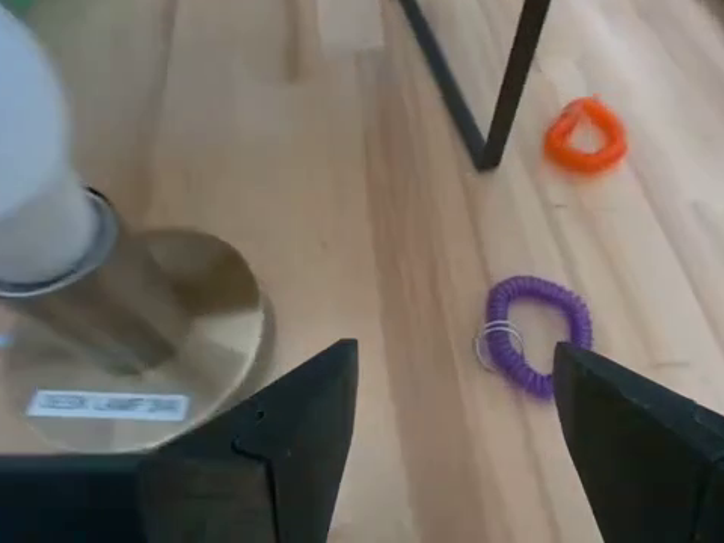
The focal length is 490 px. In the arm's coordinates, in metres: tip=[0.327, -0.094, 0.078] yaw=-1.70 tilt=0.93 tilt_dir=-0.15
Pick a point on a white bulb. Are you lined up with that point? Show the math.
White bulb: pixel (5, 128)
Going straight down, the gripper lands at: (440, 452)
Gap right in the image ≈ -0.093 m
Gap up in the image ≈ 0.032 m
Image right, in the arm's axes = (cos(yaw), sin(yaw)) = (cos(-1.70), sin(-1.70)) = (-0.129, -0.992)
Image up, in the arm's axes = (-sin(yaw), cos(yaw)) = (0.992, -0.129)
Move = gap right × image right + gap up × image up = -0.093 × (-0.129, -0.992) + 0.032 × (0.992, -0.129) = (0.044, 0.088) m
Target = tip + move = (0.327, -0.094) + (0.044, 0.088) = (0.371, -0.006) m
Distance to move = √(0.044² + 0.088²) = 0.098 m
Lined up (within 0.02 m)? 0.098 ≥ 0.02, so no
